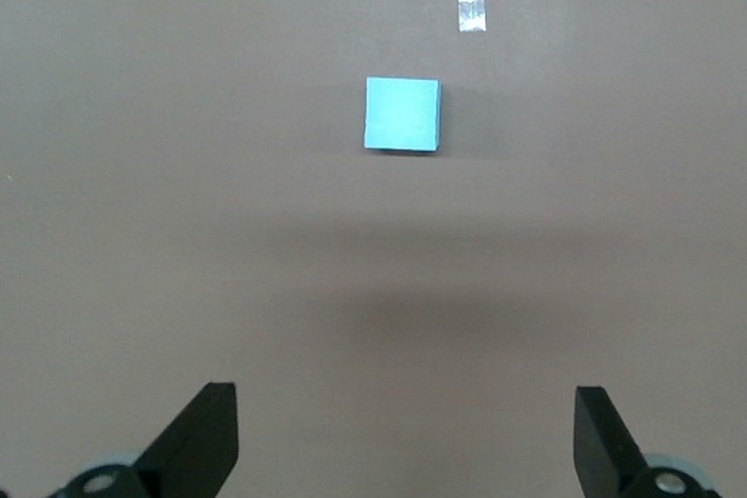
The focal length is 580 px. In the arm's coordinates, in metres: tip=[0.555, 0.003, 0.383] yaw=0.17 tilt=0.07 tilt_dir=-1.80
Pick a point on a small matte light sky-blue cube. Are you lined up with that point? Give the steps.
Small matte light sky-blue cube: pixel (401, 104)
Where the gripper would land: (444, 183)
Gap right in the image ≈ -0.034 m
Gap up in the image ≈ 0.078 m
Image right, in the arm's axes = (cos(yaw), sin(yaw)) = (cos(0.17), sin(0.17)) = (0.986, 0.169)
Image up, in the arm's axes = (-sin(yaw), cos(yaw)) = (-0.169, 0.986)
Move = gap right × image right + gap up × image up = -0.034 × (0.986, 0.169) + 0.078 × (-0.169, 0.986) = (-0.047, 0.071) m
New position = tip + move = (0.555, 0.003) + (-0.047, 0.071) = (0.508, 0.074) m
Distance to move = √((-0.047)² + 0.071²) = 0.085 m
Lined up (within 0.02 m)? 0.085 ≥ 0.02, so no
